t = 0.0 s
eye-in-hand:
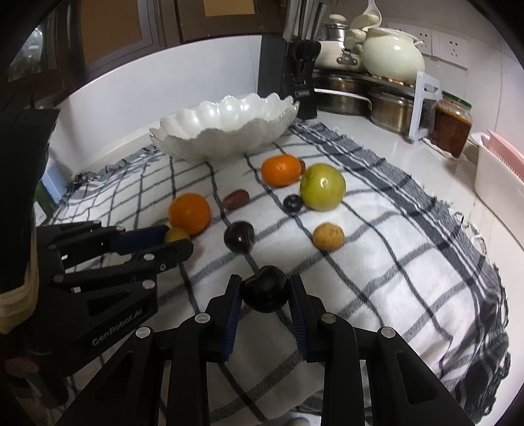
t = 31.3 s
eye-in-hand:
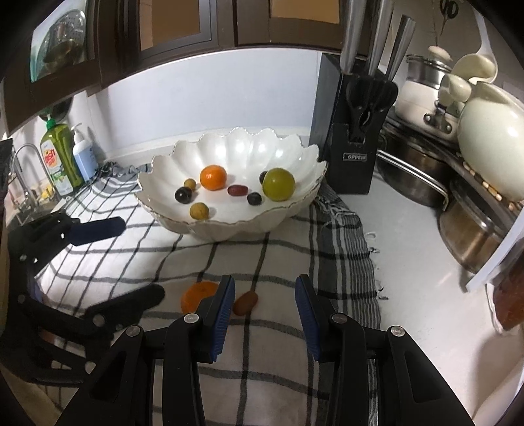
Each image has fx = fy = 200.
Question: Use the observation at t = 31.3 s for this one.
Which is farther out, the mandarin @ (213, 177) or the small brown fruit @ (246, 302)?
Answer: The mandarin

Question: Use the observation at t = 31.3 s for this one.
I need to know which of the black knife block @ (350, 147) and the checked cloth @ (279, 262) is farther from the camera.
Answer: The black knife block

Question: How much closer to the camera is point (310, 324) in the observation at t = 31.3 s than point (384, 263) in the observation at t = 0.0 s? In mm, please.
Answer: 72 mm

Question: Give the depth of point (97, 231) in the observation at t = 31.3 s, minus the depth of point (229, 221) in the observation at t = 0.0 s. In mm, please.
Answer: -86 mm

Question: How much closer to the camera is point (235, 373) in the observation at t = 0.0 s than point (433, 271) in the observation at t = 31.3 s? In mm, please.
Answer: 93 mm

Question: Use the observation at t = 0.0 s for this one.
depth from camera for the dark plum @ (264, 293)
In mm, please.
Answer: Approximately 107 mm

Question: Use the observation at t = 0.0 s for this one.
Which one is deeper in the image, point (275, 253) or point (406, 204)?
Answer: Point (406, 204)

